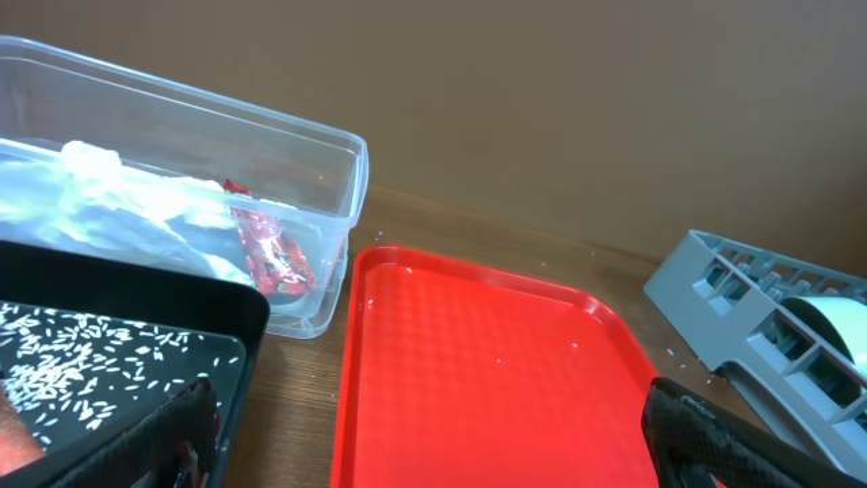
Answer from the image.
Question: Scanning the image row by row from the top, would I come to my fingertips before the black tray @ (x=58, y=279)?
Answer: no

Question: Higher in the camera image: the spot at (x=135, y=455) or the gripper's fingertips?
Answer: the gripper's fingertips

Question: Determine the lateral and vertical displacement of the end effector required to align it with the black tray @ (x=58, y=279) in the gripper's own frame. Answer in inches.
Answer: 9.2 left, then 2.6 down

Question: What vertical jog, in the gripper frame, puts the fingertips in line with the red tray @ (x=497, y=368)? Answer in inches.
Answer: 7.3 down

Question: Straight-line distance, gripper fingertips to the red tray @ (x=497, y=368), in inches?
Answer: 11.6

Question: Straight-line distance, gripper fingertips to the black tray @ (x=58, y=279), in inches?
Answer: 11.6

